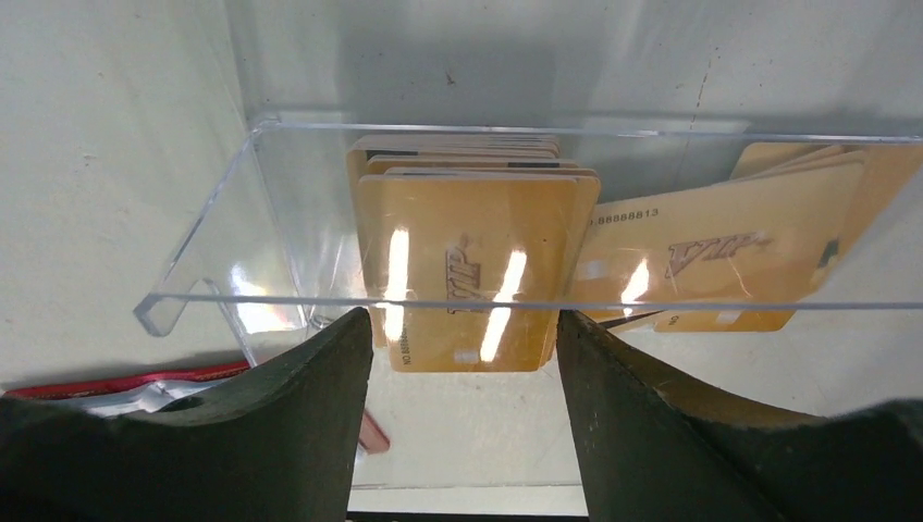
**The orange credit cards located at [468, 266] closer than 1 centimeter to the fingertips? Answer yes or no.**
no

